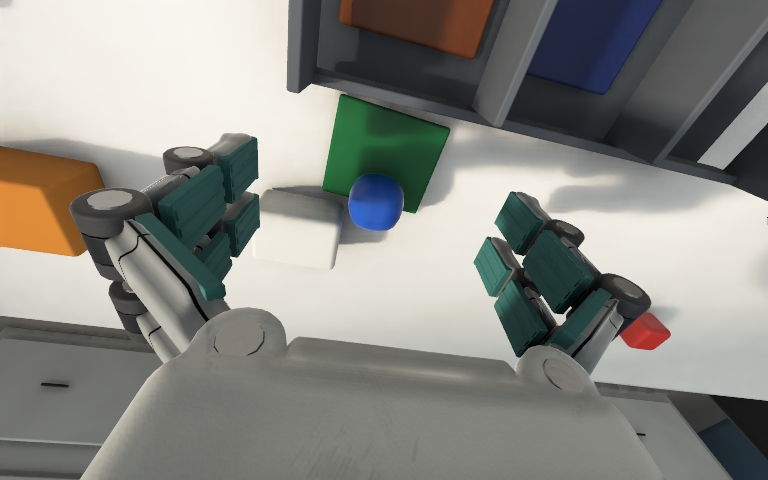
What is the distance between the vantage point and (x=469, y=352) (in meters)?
0.315

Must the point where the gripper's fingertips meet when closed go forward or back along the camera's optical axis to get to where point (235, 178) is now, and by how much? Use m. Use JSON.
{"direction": "back", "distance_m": 0.038}

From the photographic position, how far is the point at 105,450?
0.034 metres

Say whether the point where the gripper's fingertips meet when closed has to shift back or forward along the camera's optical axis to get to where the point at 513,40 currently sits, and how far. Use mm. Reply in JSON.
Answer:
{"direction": "back", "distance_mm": 38}

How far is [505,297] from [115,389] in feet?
5.849

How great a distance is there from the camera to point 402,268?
242 mm

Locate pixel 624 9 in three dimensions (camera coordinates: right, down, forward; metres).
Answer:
(0.110, -0.106, 0.133)

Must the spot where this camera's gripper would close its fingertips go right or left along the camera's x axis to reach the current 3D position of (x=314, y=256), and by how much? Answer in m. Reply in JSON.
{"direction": "left", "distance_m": 0.045}

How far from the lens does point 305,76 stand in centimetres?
11.2

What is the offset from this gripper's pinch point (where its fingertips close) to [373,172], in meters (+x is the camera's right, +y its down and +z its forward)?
(-0.005, -0.028, 0.039)

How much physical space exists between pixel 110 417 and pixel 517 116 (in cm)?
176.0

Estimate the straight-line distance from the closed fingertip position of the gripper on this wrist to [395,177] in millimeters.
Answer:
49

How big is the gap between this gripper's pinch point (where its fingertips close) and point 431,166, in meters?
0.058

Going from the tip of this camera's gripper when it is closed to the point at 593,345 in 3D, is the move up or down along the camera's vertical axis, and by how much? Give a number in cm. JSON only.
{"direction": "down", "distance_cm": 4.3}

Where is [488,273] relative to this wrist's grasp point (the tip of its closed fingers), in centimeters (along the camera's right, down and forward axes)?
(5.6, 3.4, 0.3)

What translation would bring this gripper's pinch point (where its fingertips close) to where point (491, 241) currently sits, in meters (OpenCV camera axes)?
(0.059, 0.017, 0.007)

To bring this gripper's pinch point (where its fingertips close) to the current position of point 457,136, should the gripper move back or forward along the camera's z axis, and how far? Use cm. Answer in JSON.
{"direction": "forward", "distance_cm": 3.1}

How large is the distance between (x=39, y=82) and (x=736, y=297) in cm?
54.8

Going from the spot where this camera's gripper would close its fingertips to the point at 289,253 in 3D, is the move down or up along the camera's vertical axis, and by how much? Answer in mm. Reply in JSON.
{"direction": "down", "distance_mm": 25}

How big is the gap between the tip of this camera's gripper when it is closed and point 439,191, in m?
0.068
